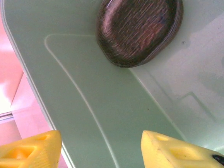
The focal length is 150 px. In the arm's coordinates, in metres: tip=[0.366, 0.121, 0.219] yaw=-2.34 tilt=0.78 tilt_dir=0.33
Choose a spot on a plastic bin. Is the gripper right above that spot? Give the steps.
Plastic bin: at (73, 68)
Spot straight below the gripper: (183, 91)
Error right in the picture: about -0.119 m
Error up in the picture: about 0.037 m
Picture right, in the arm's axes = (cos(yaw), sin(yaw)) = (cos(-2.34), sin(-2.34)) = (-0.696, -0.718)
Picture up, in the arm's axes = (-sin(yaw), cos(yaw)) = (0.718, -0.696)
Move = error right * picture right + error up * picture up = -0.119 * (-0.696, -0.718) + 0.037 * (0.718, -0.696) = (0.109, 0.060) m
Goal = tip + move = (0.366, 0.121) + (0.109, 0.060) = (0.475, 0.181) m
Length of the move = sqrt(0.109^2 + 0.060^2) = 0.124 m
Lined up (within 0.02 m)? 0.124 >= 0.02, so no
